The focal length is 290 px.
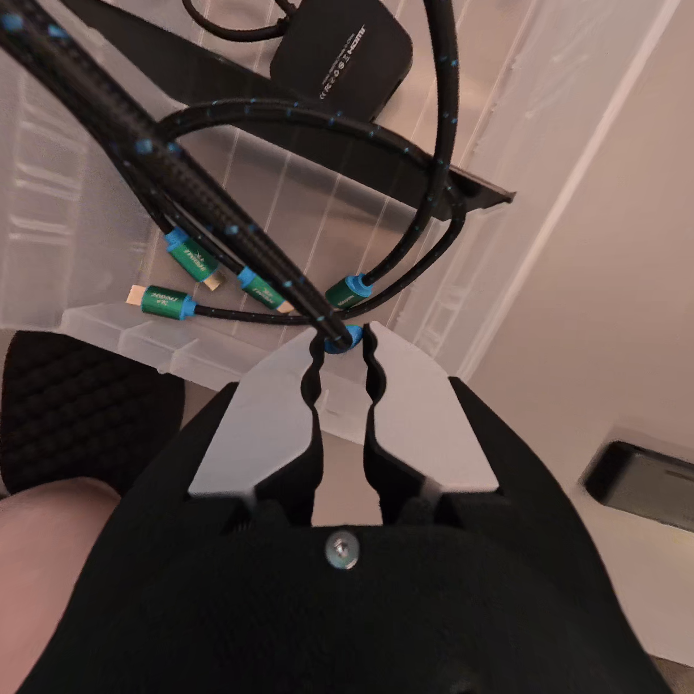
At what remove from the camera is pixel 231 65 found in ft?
0.367

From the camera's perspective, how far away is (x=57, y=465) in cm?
23.0

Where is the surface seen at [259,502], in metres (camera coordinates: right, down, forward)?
(-0.018, 0.033, 0.061)

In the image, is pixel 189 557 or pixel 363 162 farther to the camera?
pixel 363 162

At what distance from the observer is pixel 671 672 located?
136.4 cm

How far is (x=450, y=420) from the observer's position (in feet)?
0.262

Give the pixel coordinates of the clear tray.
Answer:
(157, 338)

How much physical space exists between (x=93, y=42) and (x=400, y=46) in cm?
14.3

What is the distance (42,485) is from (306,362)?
26.5 centimetres

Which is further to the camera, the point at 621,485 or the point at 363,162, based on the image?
the point at 621,485

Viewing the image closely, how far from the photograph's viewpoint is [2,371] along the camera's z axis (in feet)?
0.763

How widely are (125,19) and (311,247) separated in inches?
4.82

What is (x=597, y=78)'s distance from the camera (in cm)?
10.2

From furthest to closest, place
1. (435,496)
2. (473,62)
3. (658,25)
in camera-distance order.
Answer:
(473,62)
(658,25)
(435,496)

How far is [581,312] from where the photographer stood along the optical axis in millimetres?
211

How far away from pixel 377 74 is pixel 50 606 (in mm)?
353

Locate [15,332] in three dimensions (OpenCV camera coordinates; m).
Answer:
(-0.255, -0.011, 0.223)

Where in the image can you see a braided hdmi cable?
(180, 176)

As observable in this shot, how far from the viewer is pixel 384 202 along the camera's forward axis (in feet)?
0.638
